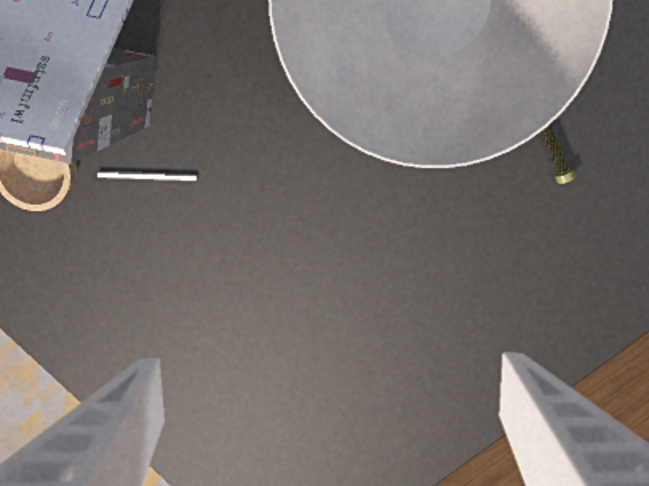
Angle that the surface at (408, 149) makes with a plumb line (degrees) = 15
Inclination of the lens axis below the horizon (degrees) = 70
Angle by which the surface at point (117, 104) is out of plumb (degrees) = 0
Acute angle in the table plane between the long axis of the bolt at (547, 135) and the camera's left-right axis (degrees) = 64
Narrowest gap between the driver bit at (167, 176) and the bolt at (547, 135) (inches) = 9
